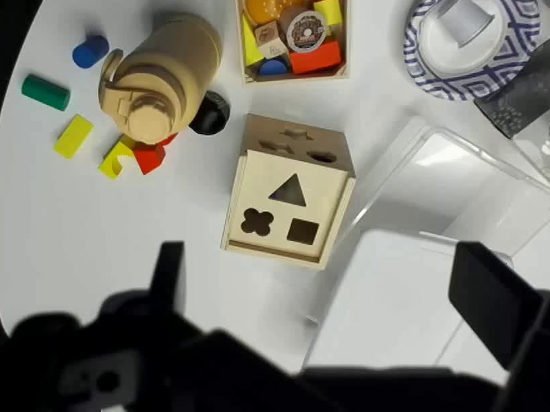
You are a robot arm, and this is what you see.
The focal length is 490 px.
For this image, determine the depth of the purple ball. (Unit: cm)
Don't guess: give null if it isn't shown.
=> null
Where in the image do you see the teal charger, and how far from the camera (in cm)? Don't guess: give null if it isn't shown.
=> null
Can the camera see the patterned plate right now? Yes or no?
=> Yes
